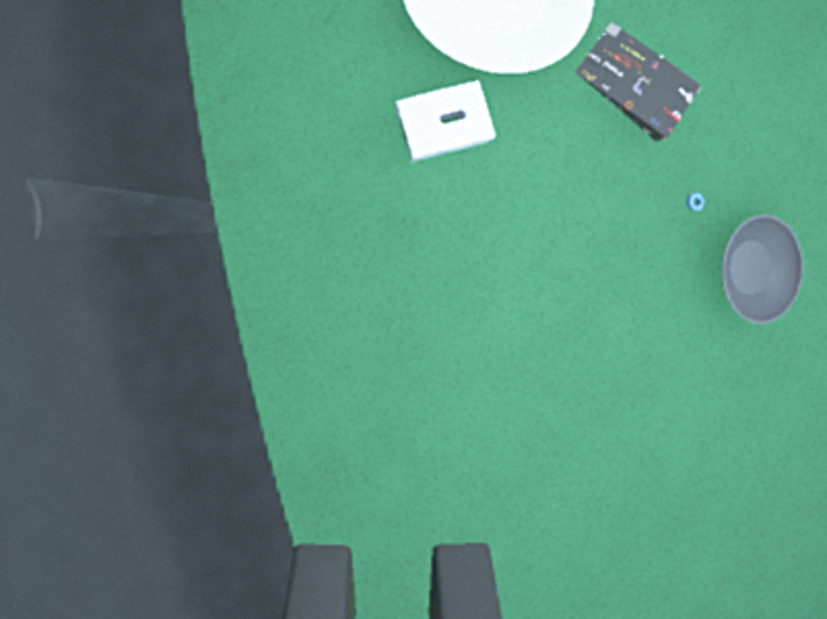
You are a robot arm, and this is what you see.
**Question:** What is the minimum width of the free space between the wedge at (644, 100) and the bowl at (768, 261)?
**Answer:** 9.7 centimeters

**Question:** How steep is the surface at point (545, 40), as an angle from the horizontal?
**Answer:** 25°

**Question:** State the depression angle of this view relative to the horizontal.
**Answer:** 81°

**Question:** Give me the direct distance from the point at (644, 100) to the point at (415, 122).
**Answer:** 19.1 centimeters

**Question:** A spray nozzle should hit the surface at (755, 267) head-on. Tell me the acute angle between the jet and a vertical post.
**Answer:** 0°

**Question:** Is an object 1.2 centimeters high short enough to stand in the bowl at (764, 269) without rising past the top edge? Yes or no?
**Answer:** yes

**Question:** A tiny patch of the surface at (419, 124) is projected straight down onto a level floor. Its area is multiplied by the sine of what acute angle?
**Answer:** 89°

